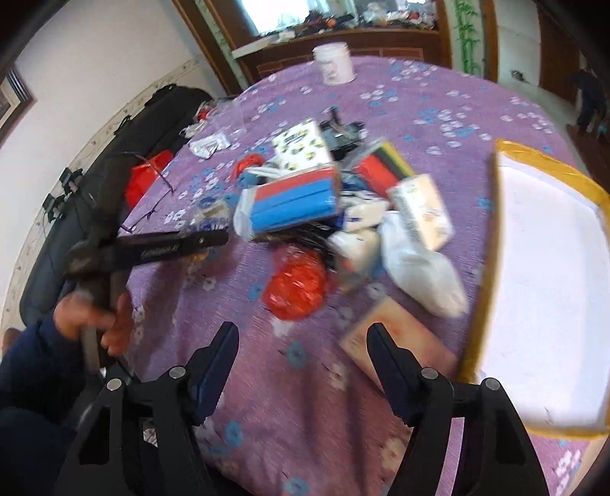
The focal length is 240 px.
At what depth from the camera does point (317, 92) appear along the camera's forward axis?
0.457 m

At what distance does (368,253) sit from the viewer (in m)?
0.191

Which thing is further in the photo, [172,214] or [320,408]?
[172,214]

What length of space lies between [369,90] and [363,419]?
57.6 centimetres

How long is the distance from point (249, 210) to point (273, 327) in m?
0.115

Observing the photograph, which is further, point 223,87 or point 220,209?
point 223,87

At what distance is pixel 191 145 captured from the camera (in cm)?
41.9

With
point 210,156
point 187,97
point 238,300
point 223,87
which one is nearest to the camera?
point 238,300

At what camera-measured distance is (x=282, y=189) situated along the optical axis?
19.9 centimetres

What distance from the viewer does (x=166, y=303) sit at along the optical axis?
0.268 meters

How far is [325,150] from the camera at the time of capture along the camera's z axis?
21.7cm

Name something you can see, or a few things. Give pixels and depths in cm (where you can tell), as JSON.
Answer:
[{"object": "pink pack", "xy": [396, 336]}, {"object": "red bag", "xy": [299, 284], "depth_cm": 19.4}, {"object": "yellow-rimmed white tray", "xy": [507, 152]}]

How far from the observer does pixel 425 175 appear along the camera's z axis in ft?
0.618

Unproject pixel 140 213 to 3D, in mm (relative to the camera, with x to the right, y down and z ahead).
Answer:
(-359, -111, 425)

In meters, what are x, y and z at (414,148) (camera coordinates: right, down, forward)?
(0.159, -0.161, 0.273)

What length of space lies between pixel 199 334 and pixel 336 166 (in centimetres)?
21.8

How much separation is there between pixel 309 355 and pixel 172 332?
0.554 ft

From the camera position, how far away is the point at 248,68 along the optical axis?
112.7 centimetres
